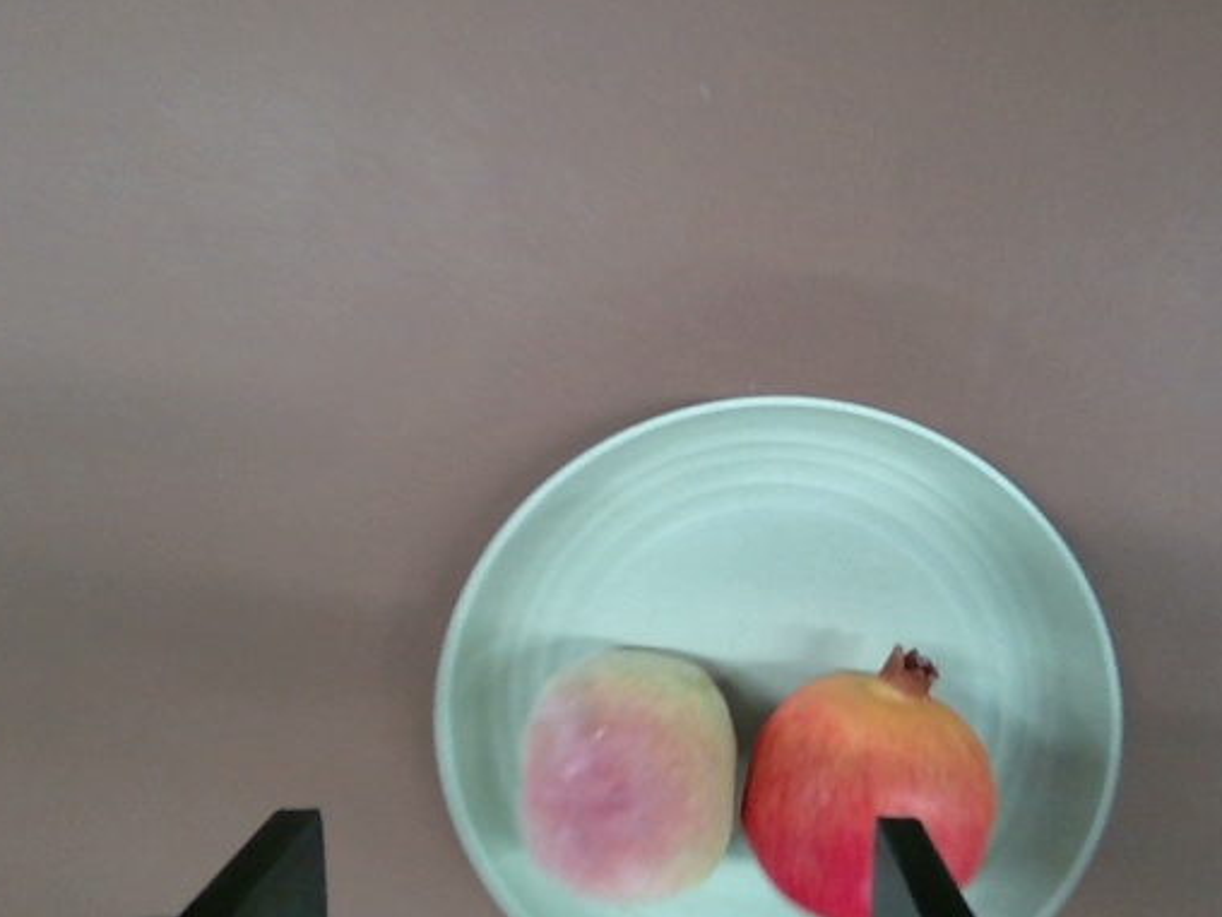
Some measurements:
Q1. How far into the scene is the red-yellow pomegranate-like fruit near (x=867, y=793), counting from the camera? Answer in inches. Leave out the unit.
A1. 10.5

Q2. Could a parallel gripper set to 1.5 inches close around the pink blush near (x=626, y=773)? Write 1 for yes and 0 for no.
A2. 0

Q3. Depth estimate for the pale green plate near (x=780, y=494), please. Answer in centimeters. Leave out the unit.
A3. 31.5

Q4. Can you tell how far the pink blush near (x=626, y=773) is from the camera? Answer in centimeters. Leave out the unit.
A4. 27.6

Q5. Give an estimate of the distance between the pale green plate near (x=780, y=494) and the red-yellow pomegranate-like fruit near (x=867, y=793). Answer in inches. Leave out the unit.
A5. 3.9

